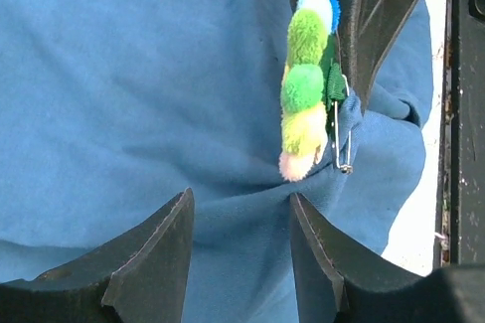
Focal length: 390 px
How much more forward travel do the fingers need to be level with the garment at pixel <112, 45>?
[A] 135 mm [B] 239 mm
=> [A] 135 mm
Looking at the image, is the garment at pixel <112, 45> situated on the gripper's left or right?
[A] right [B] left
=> [B] left
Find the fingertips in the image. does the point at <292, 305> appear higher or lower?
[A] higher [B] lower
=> [B] lower
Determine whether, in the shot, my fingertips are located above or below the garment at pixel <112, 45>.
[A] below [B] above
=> [A] below
